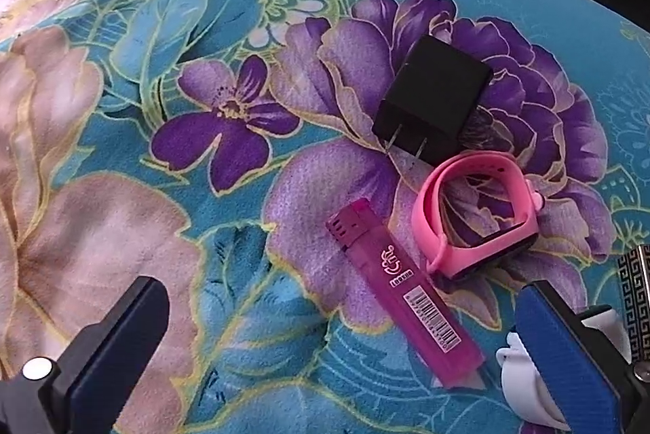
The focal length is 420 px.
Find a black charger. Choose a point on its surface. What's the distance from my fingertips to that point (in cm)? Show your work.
Where the fingertips would meet: at (338, 266), depth ≈ 13.1 cm
Black charger: at (433, 98), depth ≈ 17.8 cm
Forward = object depth − fingertip depth = 17.8 − 13.1 = 4.7 cm
Right of the fingertips ≈ 4.2 cm
Down from the fingertips ≈ -6.1 cm
Total distance = √(forward² + right² + down²) = √(4.7² + 4.2² + (-6.1)²) = 8.8 cm
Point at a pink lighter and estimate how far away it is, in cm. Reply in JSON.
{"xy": [403, 301], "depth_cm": 14.1}
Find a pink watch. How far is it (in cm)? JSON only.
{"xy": [478, 217], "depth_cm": 17.6}
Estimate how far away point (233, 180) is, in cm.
17.0
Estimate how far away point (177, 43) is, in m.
0.207
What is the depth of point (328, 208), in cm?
17.0
